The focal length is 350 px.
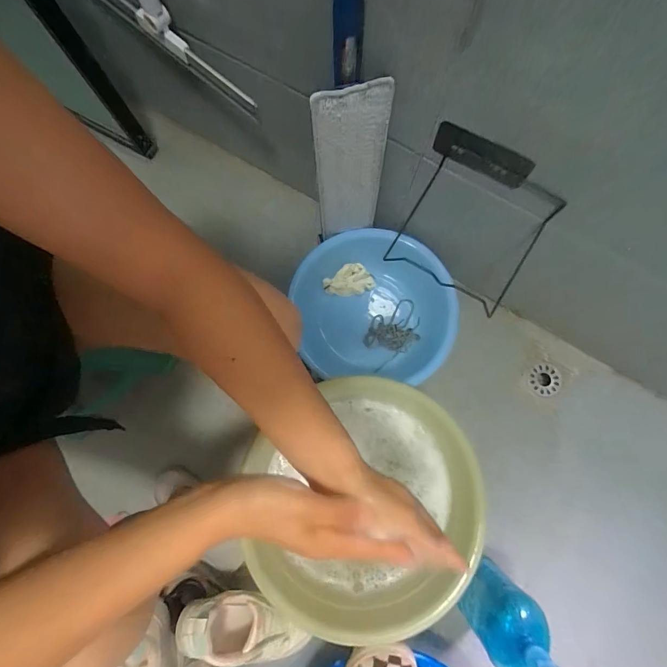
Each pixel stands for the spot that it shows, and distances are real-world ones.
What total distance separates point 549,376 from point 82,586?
850 mm

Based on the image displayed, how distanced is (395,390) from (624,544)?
0.575m

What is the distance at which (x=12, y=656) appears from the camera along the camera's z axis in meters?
0.215

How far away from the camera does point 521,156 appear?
0.463 m

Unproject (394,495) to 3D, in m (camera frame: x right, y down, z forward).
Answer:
(0.050, 0.134, 0.289)

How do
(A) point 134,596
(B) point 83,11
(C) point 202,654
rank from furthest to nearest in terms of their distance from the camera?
(B) point 83,11
(C) point 202,654
(A) point 134,596

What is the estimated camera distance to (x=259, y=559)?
0.572 metres

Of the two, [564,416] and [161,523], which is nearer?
[161,523]

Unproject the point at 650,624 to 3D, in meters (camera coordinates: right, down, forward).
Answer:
(0.600, 0.551, 0.669)

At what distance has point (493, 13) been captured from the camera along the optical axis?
0.354 m

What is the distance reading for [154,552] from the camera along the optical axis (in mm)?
244

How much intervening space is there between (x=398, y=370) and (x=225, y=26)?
0.680 m

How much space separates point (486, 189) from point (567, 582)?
77.2cm

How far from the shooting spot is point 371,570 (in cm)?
62.1

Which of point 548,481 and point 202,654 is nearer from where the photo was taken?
point 202,654

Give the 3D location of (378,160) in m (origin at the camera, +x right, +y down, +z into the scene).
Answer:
(0.068, -0.265, 0.541)

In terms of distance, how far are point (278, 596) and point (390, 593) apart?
0.197 metres

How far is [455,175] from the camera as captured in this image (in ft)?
1.765

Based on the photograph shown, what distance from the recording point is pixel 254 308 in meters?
0.290

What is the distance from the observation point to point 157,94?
0.785 meters

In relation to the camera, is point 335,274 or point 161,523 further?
point 335,274

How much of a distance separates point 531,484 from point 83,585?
79.1cm

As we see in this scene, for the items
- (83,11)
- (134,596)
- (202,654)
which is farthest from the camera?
(83,11)
